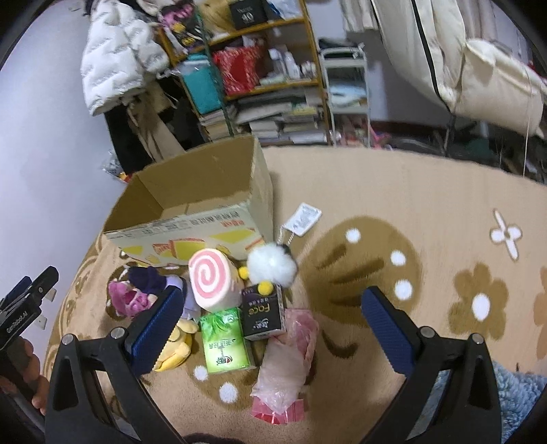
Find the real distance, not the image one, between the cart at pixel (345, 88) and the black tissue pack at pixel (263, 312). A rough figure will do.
99 centimetres
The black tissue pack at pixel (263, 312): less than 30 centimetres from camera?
yes
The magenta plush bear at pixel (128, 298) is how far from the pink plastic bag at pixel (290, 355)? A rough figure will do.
22 centimetres
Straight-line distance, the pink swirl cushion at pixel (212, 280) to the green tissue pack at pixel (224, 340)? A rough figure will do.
7 centimetres
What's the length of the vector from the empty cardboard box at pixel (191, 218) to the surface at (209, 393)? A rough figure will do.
22 centimetres
